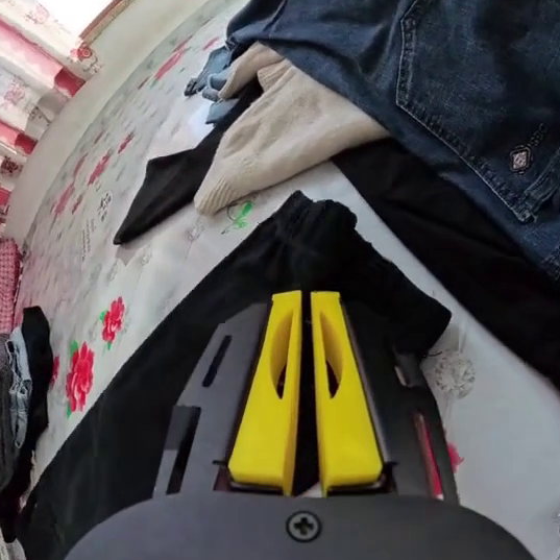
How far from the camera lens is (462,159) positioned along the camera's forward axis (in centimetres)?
30.9

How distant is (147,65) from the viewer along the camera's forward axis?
1.920 m

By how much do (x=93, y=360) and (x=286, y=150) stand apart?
0.725 metres

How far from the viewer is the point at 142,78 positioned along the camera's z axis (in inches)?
75.17

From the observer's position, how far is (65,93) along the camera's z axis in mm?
1659

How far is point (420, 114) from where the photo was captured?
1.106 feet

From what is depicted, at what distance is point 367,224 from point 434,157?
13.0 centimetres

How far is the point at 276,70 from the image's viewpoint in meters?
0.587

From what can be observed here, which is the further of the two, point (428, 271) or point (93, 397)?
point (93, 397)

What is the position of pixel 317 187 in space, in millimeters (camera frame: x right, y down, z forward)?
(61, -153, 468)

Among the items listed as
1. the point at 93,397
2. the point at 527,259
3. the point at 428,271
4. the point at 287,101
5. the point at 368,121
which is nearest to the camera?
the point at 527,259

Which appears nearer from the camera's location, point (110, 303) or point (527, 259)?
point (527, 259)

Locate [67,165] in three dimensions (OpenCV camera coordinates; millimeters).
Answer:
(-1814, -1003, 2025)

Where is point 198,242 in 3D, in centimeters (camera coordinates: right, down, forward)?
(-16.9, -7.9, 59.4)

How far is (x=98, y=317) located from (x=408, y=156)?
0.859m

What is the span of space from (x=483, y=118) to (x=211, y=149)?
0.595 m

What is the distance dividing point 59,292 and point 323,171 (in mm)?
1227

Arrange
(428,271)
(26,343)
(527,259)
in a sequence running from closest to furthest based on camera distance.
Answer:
(527,259), (428,271), (26,343)

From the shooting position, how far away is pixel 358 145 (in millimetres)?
431

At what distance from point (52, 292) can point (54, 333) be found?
0.296 meters

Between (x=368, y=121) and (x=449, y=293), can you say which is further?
(x=368, y=121)

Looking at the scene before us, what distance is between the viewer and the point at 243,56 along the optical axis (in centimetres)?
67.1

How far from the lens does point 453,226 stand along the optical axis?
12.18 inches
